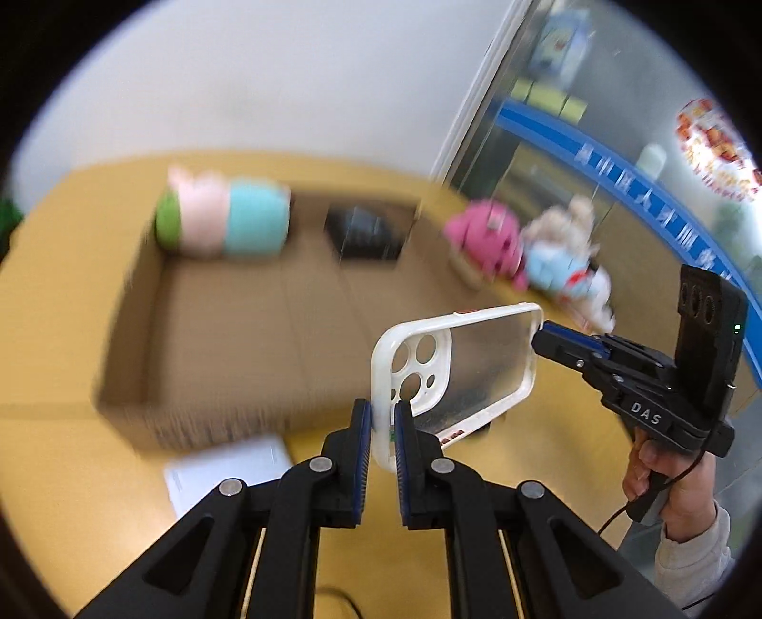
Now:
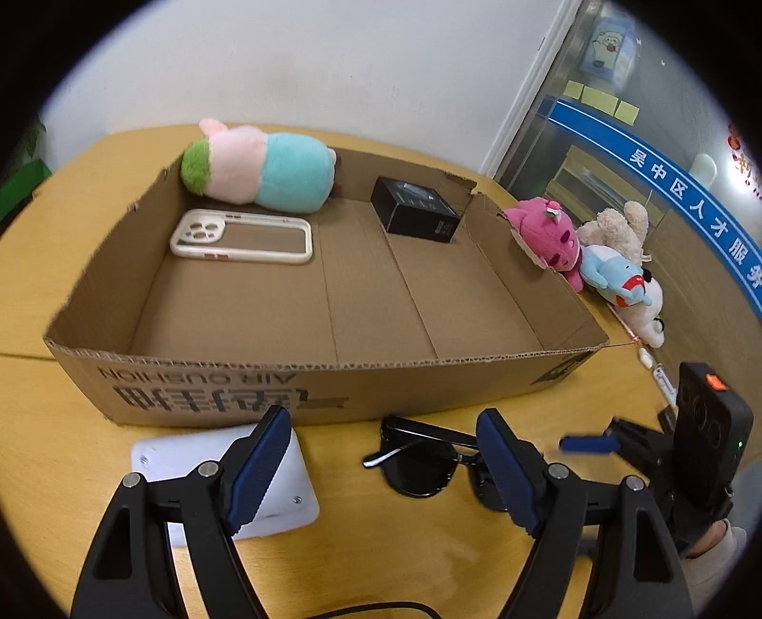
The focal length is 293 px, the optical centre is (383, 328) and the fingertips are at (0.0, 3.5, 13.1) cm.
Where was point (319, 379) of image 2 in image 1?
[299, 405]
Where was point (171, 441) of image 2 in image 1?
[194, 462]
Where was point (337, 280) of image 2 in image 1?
[299, 312]
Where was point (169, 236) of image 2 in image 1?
[156, 294]
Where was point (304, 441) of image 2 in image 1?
[290, 446]
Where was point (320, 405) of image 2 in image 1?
[301, 421]
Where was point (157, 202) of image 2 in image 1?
[144, 270]
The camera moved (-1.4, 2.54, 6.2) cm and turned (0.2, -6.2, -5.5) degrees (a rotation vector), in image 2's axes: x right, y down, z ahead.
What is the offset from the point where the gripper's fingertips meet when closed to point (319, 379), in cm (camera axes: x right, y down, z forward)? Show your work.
Match in image 1: (299, 405)
Lens distortion: too large to triangulate
Estimated depth ≈ 12.7 cm
Right of the camera = (x - centre x) * depth / focal length = (319 - 383) * 12.7 / 293 = -2.8 cm
Down from the camera = (y - centre y) * depth / focal length = (379 - 328) * 12.7 / 293 = 2.2 cm
From the fingertips = (right, down, depth) - fingertips = (-2.8, 2.2, 12.7) - (0.0, 3.5, 13.1) = (-2.8, -1.3, -0.4) cm
Between the fingers? maybe
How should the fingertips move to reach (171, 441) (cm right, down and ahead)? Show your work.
Match in image 1: (194, 462)
Lens distortion: too large to triangulate
Estimated depth ≈ 12.4 cm
Right of the camera ≈ -12.0 cm
Down from the camera ≈ 6.3 cm
From the fingertips = (right, down, depth) - fingertips = (-12.0, 6.3, 12.4) - (0.0, 3.5, 13.1) = (-12.0, 2.8, -0.7) cm
Between the fingers? no
